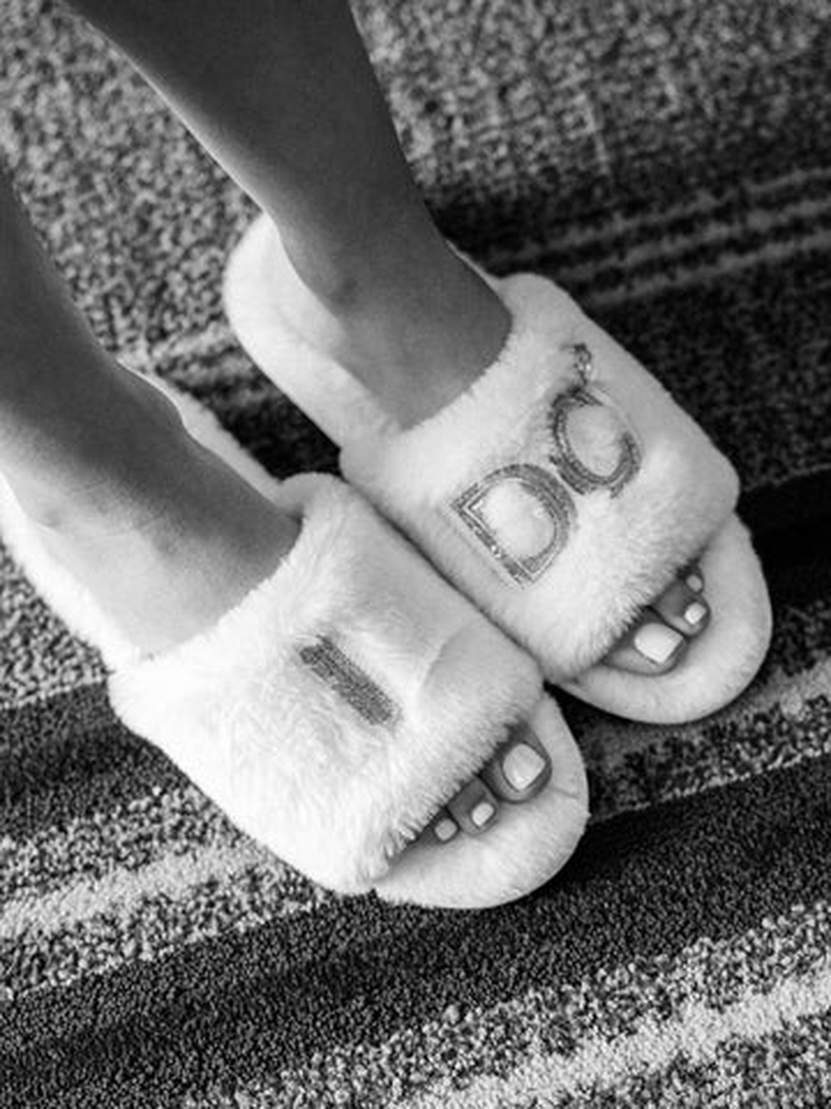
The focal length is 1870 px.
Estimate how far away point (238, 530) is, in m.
0.618
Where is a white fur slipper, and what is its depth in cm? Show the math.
Pixel: (545, 490)
Edges: (231, 259), (762, 657)
Size in the image = sqrt((762 - 231)^2 + (657 - 259)^2) = 664 px
Physical size: about 23.0 cm
Distance = focal length * physical size / size in the image = 1870 * 23.0 / 664 = 64.8 cm
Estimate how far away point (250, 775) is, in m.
0.625
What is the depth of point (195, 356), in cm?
74.1
